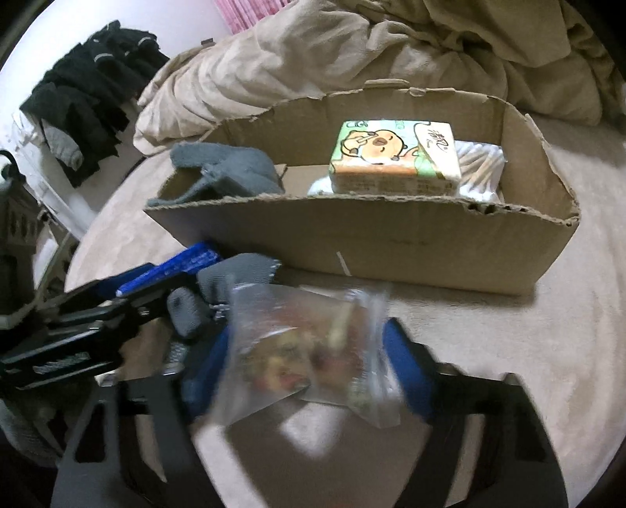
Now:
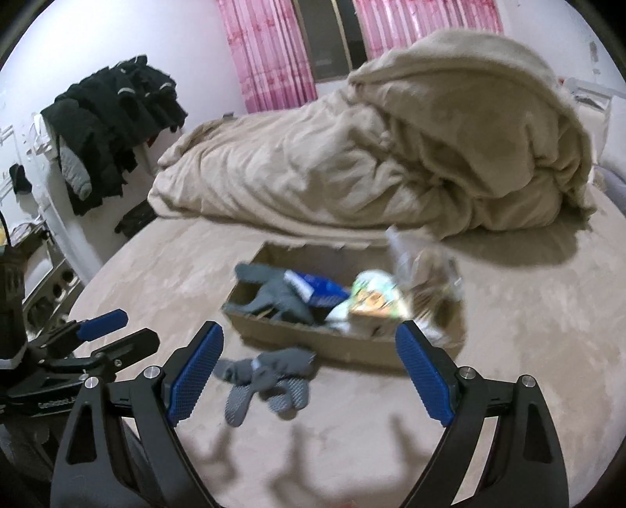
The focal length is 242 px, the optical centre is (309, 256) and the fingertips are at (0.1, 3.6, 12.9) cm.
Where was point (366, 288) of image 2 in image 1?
[364, 128]
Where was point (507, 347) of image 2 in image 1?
[600, 256]
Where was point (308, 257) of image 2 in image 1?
[280, 127]
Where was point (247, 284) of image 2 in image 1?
[187, 169]
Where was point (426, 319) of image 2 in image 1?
[484, 185]
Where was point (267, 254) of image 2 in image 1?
[225, 134]
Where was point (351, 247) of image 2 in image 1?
[339, 94]
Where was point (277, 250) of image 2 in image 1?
[238, 125]
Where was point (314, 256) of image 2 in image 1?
[288, 123]
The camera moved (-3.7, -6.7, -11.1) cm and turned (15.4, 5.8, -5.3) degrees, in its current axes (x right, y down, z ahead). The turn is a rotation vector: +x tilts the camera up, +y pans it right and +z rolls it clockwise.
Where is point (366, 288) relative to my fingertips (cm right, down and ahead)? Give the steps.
Match in image 1: (364, 128)
Lens distortion: too large to triangulate
Depth ≈ 24.3 cm
Right of the camera ≈ 5.9 cm
Down from the camera ≈ 3.3 cm
From the fingertips = (right, down, depth) − fingertips = (5.9, 3.3, 24.3) − (0.1, 3.6, 12.9) = (5.8, -0.3, 11.4) cm
Between the fingers? no
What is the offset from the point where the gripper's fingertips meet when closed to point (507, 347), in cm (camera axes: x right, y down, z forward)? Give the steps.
Match in image 1: (600, 256)
Lens distortion: too large to triangulate
Depth ≈ 19.9 cm
Right of the camera ≈ 23.5 cm
Down from the camera ≈ 10.8 cm
From the fingertips = (right, down, depth) − fingertips = (23.5, 10.8, 19.9) − (0.1, 3.6, 12.9) = (23.4, 7.2, 7.0) cm
Between the fingers? no
